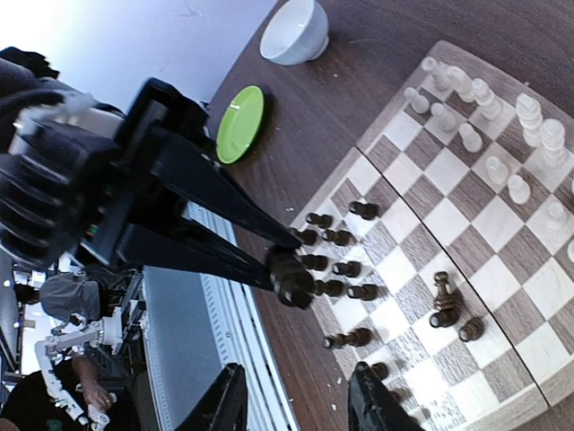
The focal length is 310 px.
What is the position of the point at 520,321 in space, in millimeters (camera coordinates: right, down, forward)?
(153, 72, 155)

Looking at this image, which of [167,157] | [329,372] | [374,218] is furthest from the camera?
[329,372]

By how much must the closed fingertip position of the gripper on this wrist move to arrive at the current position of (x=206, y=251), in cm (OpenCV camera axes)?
(-4.0, -3.7, 4.3)

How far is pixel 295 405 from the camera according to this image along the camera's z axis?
0.320 m

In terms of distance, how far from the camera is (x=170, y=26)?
58.4cm

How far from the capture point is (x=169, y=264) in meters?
0.128

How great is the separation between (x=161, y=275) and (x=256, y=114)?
486 millimetres

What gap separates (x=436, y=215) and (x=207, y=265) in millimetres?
178

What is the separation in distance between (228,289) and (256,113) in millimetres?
300

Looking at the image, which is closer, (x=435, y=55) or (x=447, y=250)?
(x=447, y=250)

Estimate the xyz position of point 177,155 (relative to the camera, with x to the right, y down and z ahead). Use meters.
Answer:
(-0.048, -0.024, 0.121)

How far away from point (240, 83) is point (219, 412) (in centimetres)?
64.6

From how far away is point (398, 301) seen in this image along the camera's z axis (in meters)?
0.233

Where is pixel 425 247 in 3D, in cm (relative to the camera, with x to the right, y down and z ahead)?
(10.6, 2.7, 22.5)

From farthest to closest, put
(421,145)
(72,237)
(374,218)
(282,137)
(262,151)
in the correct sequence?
(262,151) > (282,137) > (374,218) > (421,145) > (72,237)

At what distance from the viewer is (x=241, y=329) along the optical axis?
429 millimetres

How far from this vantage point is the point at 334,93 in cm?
38.0

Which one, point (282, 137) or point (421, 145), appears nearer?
point (421, 145)

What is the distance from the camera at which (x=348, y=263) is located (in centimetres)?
27.1

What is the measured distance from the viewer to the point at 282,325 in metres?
0.367

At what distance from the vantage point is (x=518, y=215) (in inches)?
6.76

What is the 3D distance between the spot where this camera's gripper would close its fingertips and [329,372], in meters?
0.238

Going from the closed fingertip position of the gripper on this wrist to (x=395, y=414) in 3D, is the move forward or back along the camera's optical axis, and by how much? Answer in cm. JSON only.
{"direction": "back", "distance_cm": 3.2}

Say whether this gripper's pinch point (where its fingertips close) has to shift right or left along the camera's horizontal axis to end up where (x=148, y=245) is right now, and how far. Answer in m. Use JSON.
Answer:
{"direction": "left", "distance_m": 0.065}

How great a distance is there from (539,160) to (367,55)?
257 mm

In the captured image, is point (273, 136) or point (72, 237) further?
point (273, 136)

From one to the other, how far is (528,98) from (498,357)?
0.169 meters
